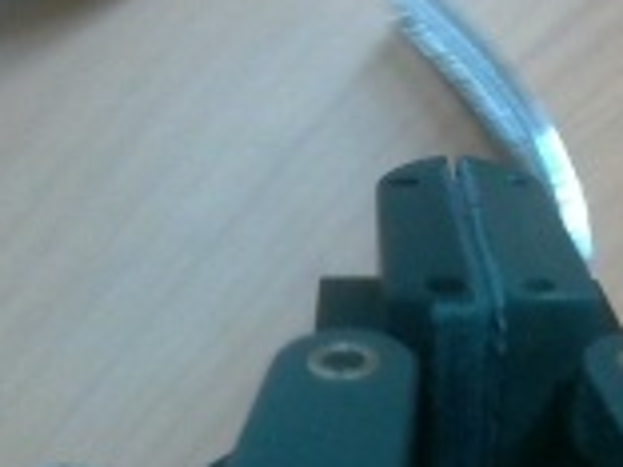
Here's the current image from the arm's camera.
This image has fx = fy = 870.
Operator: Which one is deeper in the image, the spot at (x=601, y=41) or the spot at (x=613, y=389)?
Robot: The spot at (x=601, y=41)
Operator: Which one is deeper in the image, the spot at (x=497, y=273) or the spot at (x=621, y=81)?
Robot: The spot at (x=621, y=81)
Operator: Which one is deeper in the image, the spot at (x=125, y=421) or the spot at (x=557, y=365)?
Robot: The spot at (x=125, y=421)
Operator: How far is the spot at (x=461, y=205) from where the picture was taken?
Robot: 9.8 centimeters
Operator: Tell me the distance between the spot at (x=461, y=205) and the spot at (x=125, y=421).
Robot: 5.3 centimeters
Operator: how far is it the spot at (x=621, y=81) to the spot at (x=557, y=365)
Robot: 6.4 centimeters
